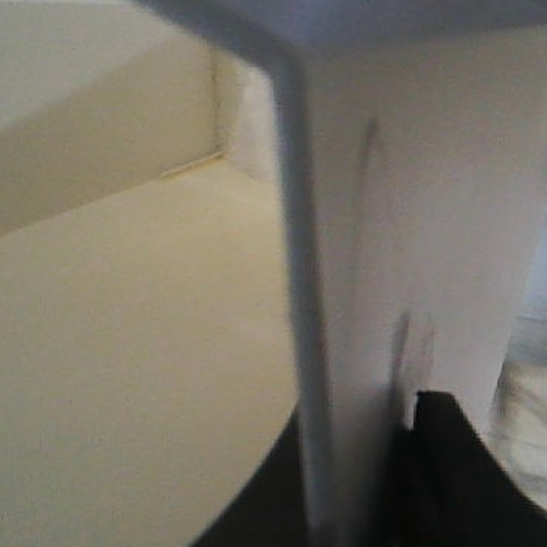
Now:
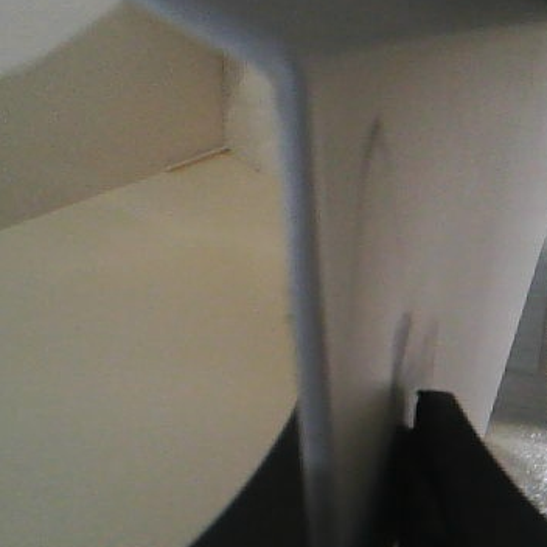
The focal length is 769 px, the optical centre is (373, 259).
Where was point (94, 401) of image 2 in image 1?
[271, 243]
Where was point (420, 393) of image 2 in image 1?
on the gripper
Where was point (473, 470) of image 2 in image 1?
on the gripper
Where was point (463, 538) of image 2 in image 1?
on the gripper
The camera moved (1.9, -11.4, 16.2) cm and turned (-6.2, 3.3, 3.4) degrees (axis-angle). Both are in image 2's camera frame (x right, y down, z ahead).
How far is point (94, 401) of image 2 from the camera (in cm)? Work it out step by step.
Same point in image 1: (271, 243)
Lens distortion: small
Without the rotation = (271, 243) rotated by (6.2, -3.3, -3.4) degrees = (221, 166)
Parallax in y = 166 − 401 = -235 px
Pixels from centre = 166 − 259 = -93 px
Depth = (focal length × move down − pixels from centre × move ahead) ÷ parallax = (769 × (-11.4) − (-93) × 16.2) ÷ (-235) = (-8766.6 − (-1506.6)) ÷ (-235) = -7260 ÷ (-235) = 30.9 cm
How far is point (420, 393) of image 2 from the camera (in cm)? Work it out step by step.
Same point in image 1: it moves with the camera, so can't triangulate
Depth by eye ≈ 11.7 cm
